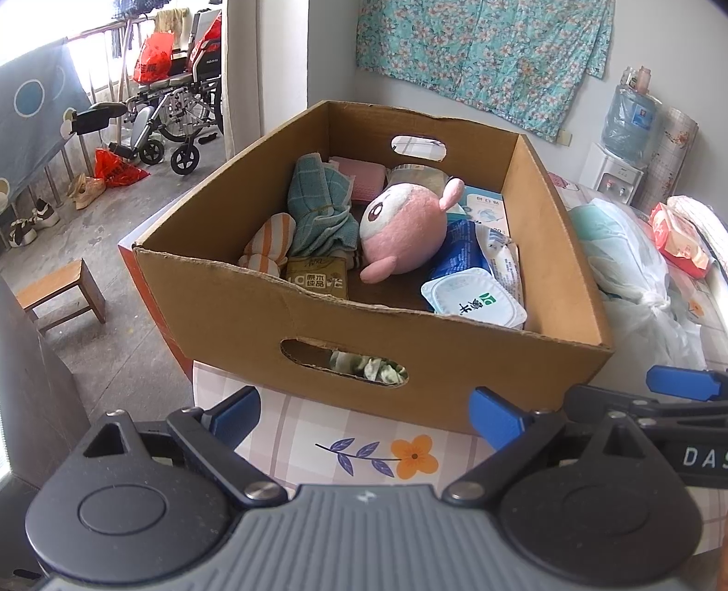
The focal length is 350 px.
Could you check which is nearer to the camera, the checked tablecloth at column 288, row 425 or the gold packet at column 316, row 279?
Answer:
The checked tablecloth at column 288, row 425 and the gold packet at column 316, row 279 differ in depth, and the closer of them is the checked tablecloth.
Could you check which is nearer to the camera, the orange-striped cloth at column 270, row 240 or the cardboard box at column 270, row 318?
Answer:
The orange-striped cloth at column 270, row 240 and the cardboard box at column 270, row 318 differ in depth, and the closer of them is the cardboard box.
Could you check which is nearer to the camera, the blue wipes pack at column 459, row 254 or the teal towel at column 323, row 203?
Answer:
The blue wipes pack at column 459, row 254 and the teal towel at column 323, row 203 differ in depth, and the closer of them is the blue wipes pack.
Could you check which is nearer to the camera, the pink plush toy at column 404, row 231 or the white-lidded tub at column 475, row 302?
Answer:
The pink plush toy at column 404, row 231 and the white-lidded tub at column 475, row 302 differ in depth, and the closer of them is the white-lidded tub.
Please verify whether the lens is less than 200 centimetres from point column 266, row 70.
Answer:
Yes.
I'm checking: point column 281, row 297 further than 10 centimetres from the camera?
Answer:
Yes.
